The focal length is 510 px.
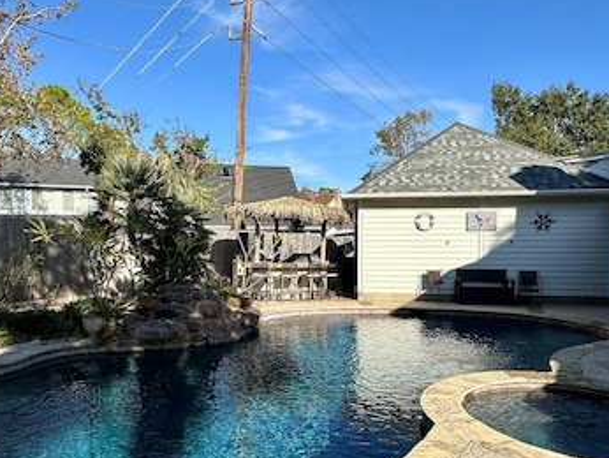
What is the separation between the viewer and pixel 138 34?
1818 centimetres

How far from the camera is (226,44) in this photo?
1581 centimetres

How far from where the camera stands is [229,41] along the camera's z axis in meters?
15.1

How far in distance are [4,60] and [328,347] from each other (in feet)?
36.9

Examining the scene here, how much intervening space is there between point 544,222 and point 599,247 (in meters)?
1.58

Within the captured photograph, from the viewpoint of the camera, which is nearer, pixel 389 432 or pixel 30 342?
pixel 389 432

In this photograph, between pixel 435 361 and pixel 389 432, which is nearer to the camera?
pixel 389 432

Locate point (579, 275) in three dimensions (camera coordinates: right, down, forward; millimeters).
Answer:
(7635, 1344, 14326)

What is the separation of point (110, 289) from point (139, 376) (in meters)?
4.89

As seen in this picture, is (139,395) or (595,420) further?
(139,395)

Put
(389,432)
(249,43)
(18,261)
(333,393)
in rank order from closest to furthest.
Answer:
(389,432), (333,393), (18,261), (249,43)

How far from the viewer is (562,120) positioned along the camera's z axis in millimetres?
37714

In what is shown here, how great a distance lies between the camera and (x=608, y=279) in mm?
14214

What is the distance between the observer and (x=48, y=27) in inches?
528

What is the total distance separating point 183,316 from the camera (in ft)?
33.3

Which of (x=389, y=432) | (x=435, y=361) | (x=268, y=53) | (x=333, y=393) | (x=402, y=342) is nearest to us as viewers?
(x=389, y=432)

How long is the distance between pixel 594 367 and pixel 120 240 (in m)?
9.56

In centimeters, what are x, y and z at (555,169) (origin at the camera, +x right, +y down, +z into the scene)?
(728, -166, 1525)

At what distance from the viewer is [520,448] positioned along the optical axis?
174 inches

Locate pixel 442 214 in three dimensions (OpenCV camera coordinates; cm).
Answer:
(398, -39, 1495)

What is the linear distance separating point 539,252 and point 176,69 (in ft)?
46.8

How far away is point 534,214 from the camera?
47.7ft

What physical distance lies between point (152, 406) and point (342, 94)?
65.2ft
